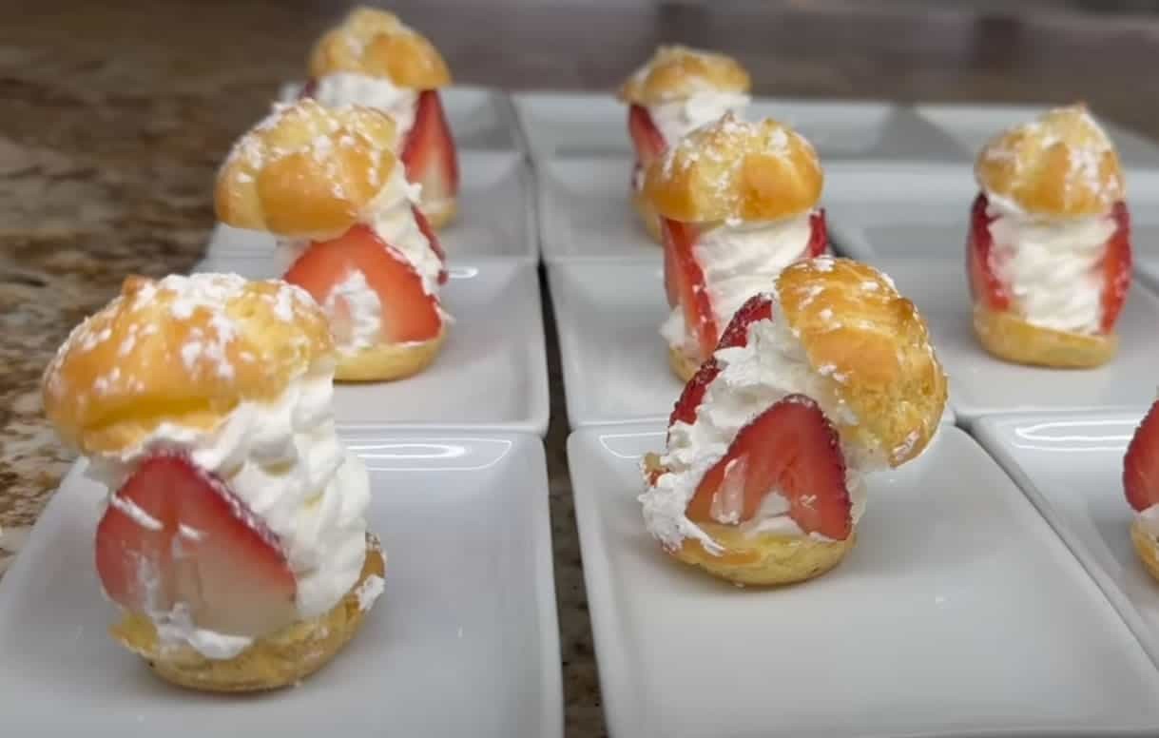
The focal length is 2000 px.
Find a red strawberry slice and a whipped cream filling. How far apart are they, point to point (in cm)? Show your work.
Red strawberry slice: at (191, 552), depth ≈ 37.3 cm
Whipped cream filling: at (276, 493), depth ≈ 38.0 cm
Offset across the image ≈ 1.8 cm
Depth offset = 38.0 - 37.3 = 0.7 cm
Total distance = √(offset across the image² + depth offset²) = √(1.8² + 0.7²) = 1.9 cm
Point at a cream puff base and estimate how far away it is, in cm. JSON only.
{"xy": [265, 651], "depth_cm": 38.3}
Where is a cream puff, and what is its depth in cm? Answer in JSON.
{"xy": [221, 479], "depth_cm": 37.3}
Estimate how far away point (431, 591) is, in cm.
41.6
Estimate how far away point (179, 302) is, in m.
0.374
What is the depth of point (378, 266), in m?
0.518
